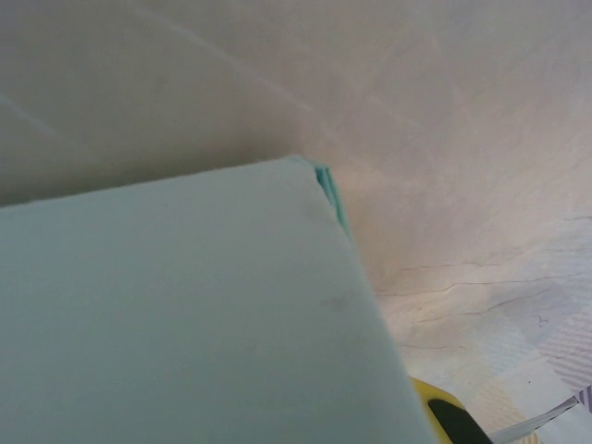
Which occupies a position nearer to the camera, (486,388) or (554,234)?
(554,234)

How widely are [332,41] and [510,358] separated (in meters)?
0.198

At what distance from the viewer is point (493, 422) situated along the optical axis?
1.051 feet

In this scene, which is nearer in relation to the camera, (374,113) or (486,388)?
(374,113)

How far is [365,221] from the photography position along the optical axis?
69 millimetres

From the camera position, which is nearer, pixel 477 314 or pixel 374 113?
pixel 374 113

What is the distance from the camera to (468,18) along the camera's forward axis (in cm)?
4.7

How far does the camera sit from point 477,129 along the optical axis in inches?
2.45

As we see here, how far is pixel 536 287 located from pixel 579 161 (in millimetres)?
61

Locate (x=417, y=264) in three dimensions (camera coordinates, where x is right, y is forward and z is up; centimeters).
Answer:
(3.0, 8.6, -1.0)

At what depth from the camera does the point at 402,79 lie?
50mm

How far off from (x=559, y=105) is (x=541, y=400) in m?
0.373

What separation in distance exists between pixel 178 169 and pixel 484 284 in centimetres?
9.7

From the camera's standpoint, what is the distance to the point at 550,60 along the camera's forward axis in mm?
57

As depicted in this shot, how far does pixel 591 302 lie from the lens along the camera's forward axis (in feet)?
0.533

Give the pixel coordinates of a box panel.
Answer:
(184,314)

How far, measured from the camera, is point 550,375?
25.7 centimetres

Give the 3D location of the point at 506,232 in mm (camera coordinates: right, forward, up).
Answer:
(54, 91, -2)
